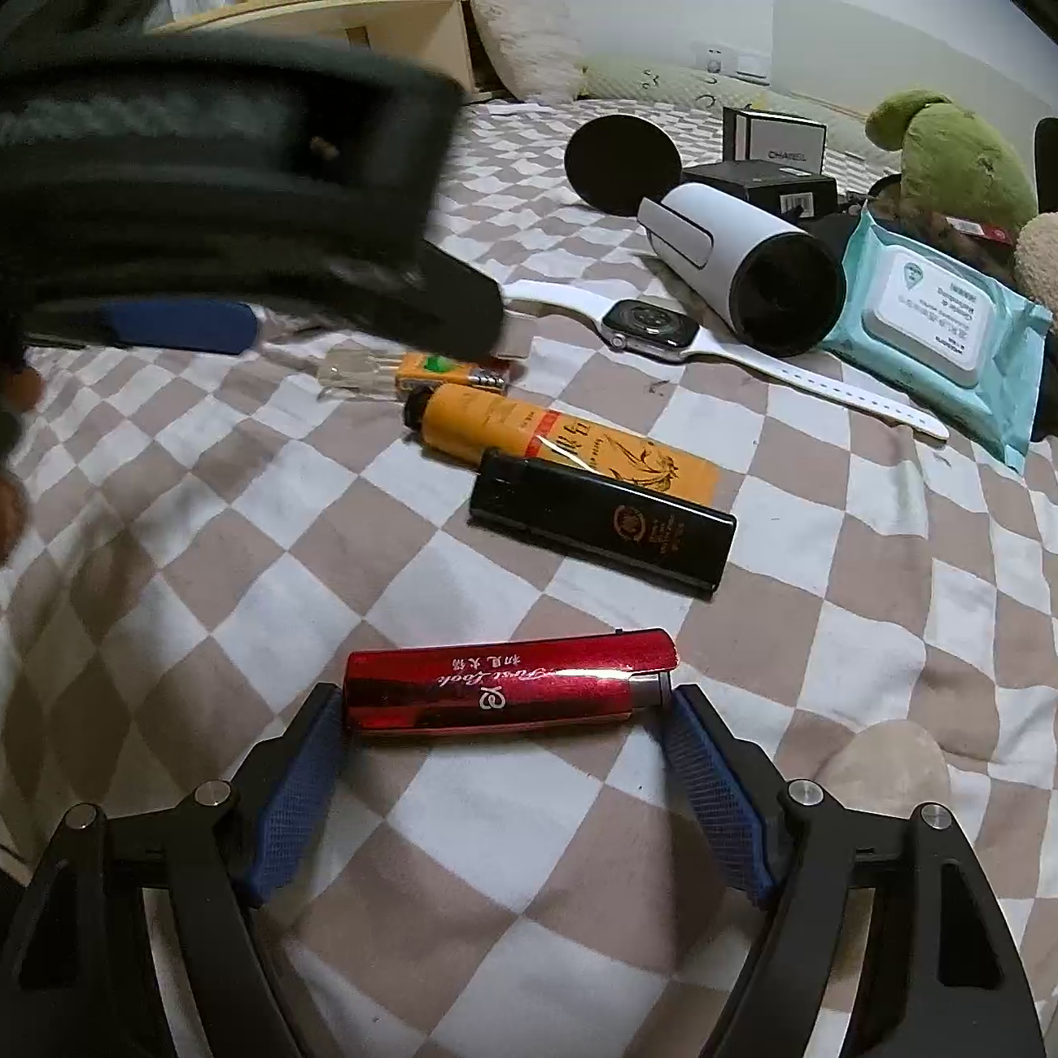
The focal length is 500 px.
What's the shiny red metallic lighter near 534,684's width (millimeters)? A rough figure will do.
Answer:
21 mm
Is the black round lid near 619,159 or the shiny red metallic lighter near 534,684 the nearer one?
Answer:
the shiny red metallic lighter
